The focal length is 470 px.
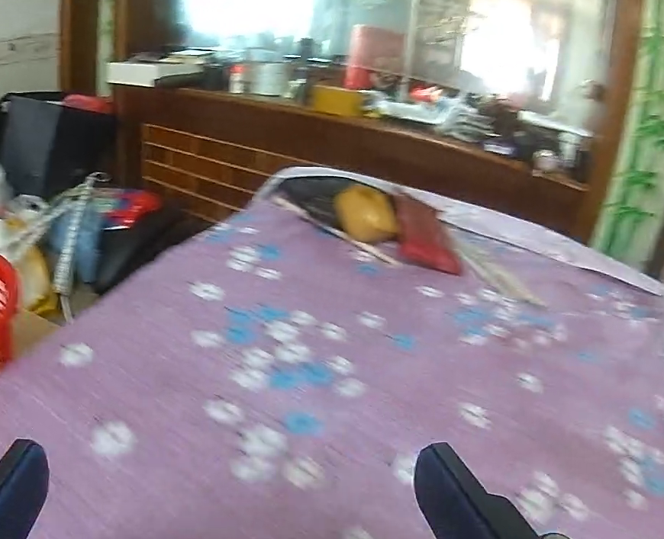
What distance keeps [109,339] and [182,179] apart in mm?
914

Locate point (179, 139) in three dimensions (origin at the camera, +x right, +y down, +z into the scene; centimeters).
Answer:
(-37.4, -33.9, 111.6)

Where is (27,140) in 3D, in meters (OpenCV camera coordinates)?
(-0.745, -0.350, 0.971)

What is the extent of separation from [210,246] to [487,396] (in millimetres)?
306

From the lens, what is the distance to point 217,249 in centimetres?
47.3

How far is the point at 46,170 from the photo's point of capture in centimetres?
100.2

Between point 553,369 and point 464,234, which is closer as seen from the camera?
point 553,369

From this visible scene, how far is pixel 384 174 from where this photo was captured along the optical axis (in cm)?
94.0

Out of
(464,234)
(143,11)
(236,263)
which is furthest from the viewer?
(143,11)

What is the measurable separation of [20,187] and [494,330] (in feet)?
3.710

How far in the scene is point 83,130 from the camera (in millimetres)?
1064

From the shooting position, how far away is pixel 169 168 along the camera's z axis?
3.829ft

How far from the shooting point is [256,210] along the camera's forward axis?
1.924 feet

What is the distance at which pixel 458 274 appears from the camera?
0.543 m

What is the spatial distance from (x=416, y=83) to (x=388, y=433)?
2.962ft

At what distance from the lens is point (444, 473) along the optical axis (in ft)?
0.321

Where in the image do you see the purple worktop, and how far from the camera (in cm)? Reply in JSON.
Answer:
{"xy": [393, 380], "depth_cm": 35.0}

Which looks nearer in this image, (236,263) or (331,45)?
(236,263)
